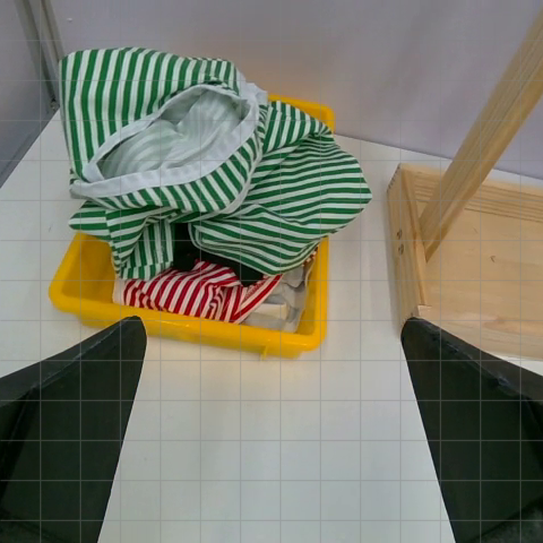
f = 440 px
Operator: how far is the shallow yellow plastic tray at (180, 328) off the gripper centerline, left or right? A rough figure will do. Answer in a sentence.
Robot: Relative to the jaws, the side-to-side position of the shallow yellow plastic tray at (180, 328) is 4 inches left.
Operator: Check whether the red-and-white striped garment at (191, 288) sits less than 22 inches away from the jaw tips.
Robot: Yes
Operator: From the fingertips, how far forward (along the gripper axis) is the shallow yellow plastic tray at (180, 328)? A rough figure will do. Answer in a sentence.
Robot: The gripper's remaining advance to be level with the shallow yellow plastic tray at (180, 328) is 5 inches.
